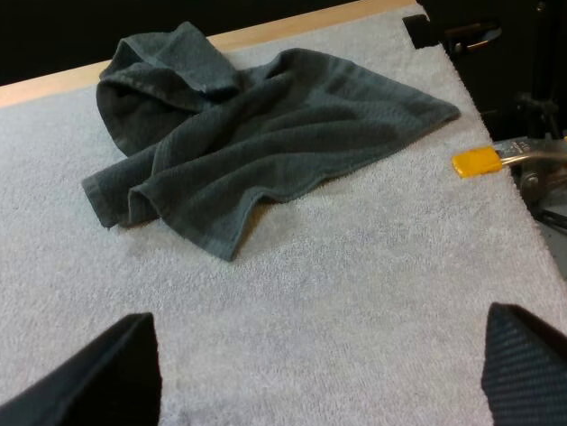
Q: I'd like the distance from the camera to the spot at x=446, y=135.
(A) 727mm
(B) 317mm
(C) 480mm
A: (C)
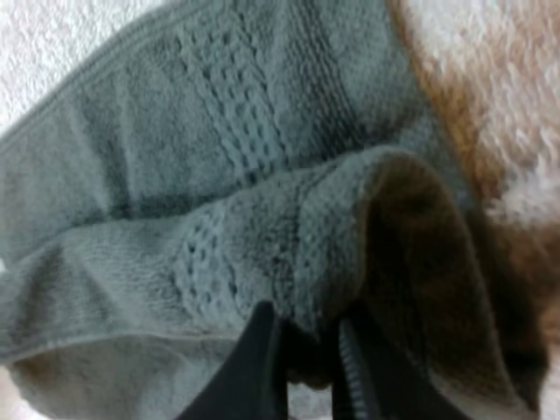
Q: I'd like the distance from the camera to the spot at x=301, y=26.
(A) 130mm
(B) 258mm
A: (A)
